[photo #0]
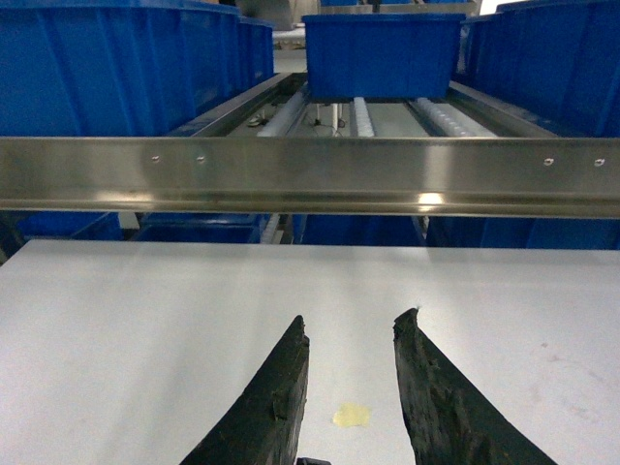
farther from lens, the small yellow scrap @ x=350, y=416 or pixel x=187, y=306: pixel x=187, y=306
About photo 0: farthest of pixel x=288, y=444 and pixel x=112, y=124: pixel x=112, y=124
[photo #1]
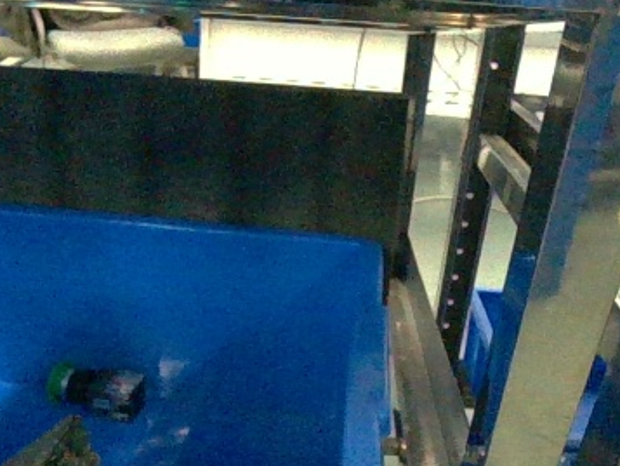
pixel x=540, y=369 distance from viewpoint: 29.7 centimetres
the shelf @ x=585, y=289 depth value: 27.8 centimetres
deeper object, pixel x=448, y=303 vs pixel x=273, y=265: pixel x=448, y=303
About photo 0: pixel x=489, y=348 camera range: 42.8 centimetres
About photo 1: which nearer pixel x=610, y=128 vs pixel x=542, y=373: pixel x=610, y=128
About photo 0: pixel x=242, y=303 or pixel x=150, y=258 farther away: pixel x=150, y=258
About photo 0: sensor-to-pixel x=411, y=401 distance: 8.7 centimetres
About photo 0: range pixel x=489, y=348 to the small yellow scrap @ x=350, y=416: 17.6 centimetres
